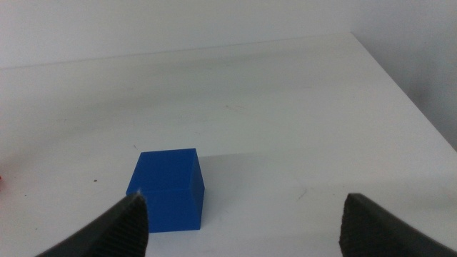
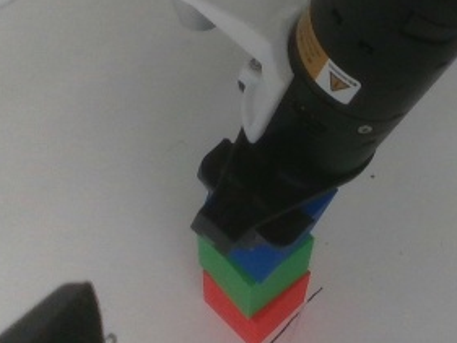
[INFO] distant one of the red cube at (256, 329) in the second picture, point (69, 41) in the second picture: Point (69, 41) in the second picture.
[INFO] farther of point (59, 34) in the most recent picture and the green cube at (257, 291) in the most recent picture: Point (59, 34) in the most recent picture.
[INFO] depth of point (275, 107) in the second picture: 299 mm.
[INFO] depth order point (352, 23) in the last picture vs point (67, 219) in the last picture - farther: Point (67, 219) in the last picture.
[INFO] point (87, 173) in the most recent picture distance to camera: 599 mm.
